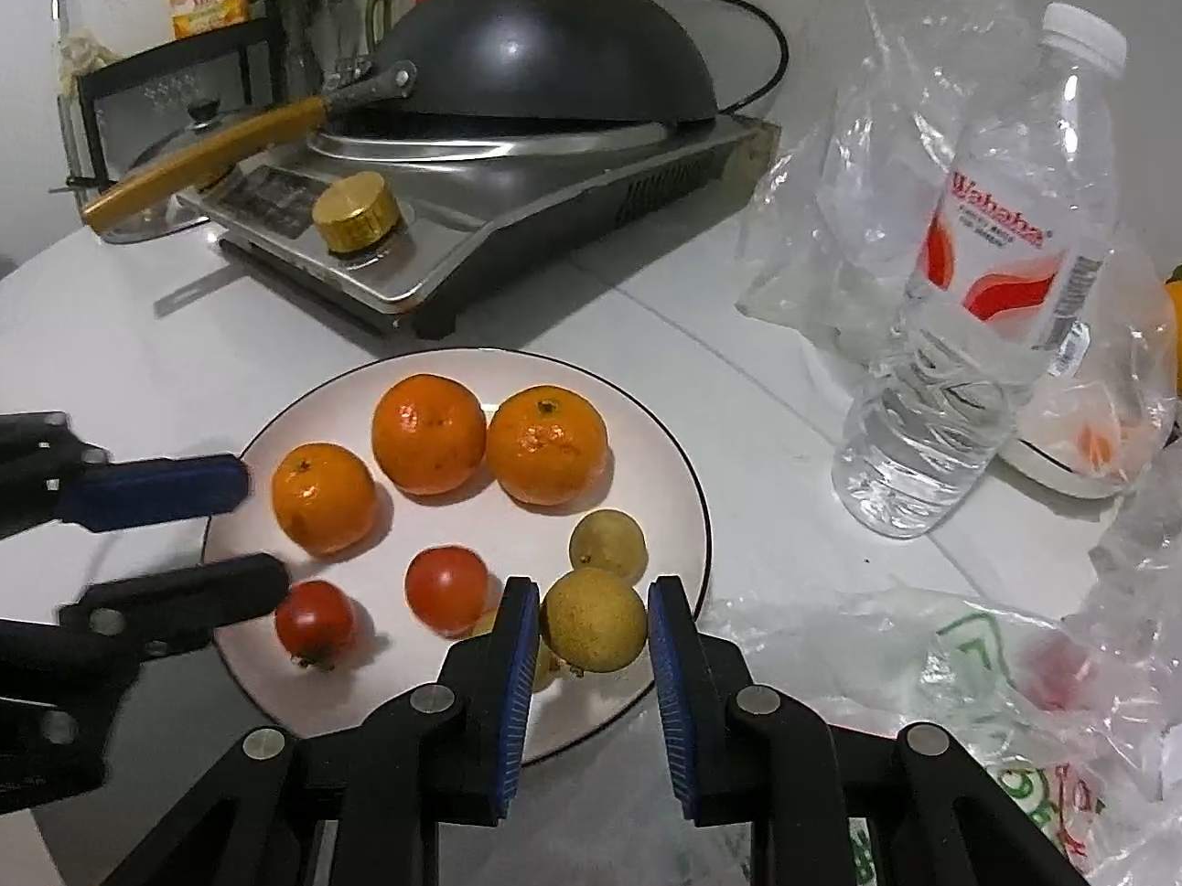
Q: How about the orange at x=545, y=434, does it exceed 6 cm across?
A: No
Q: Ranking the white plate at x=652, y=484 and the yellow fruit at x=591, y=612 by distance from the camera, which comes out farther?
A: white plate
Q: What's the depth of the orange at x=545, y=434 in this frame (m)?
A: 0.193
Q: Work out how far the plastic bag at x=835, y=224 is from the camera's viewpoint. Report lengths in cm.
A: 25.0
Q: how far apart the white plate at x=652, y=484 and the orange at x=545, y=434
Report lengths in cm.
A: 4.5
